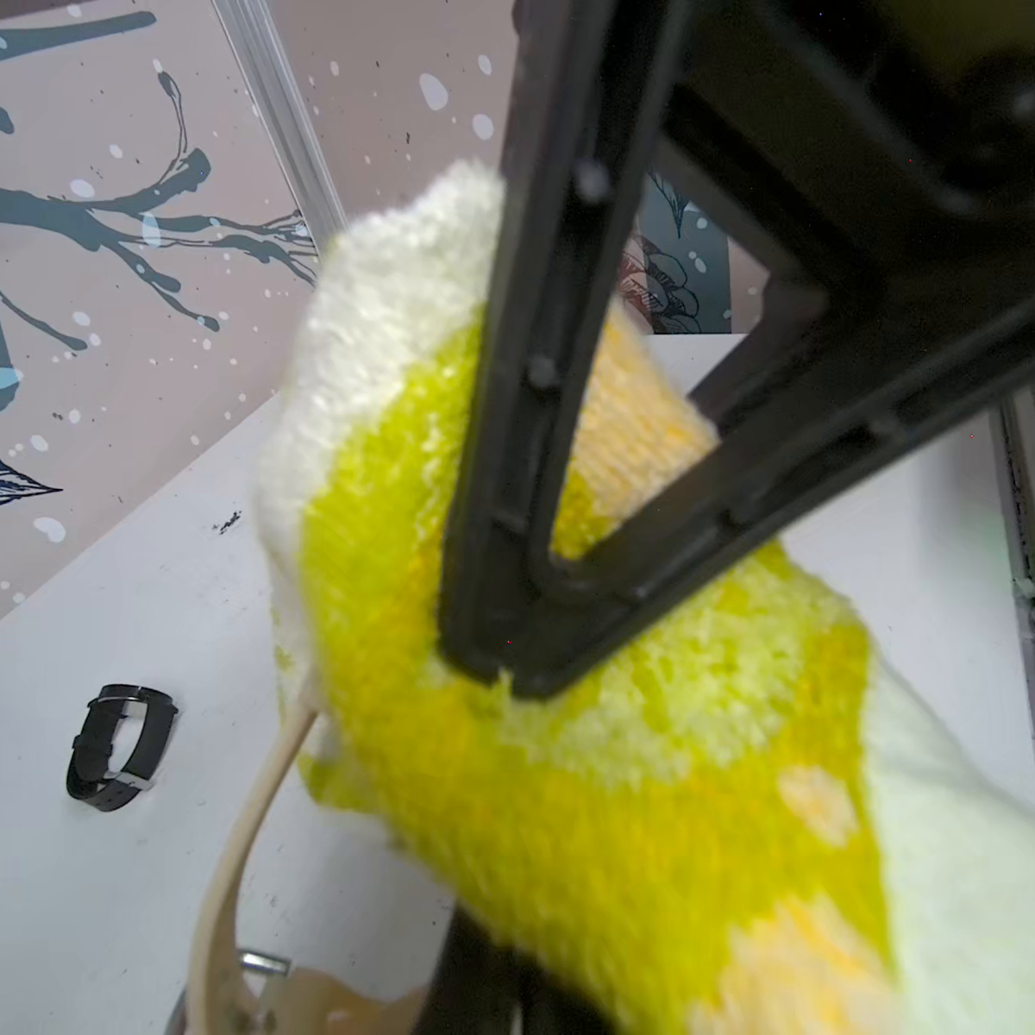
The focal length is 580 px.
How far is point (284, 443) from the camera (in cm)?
6.0
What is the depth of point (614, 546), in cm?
6.4
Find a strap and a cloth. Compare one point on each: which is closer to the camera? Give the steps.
Strap: at (107, 788), depth ~ 32.3 cm
Cloth: at (728, 831), depth ~ 6.2 cm
Comparison: 6.2 < 32.3
Answer: cloth
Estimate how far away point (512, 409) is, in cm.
5.5
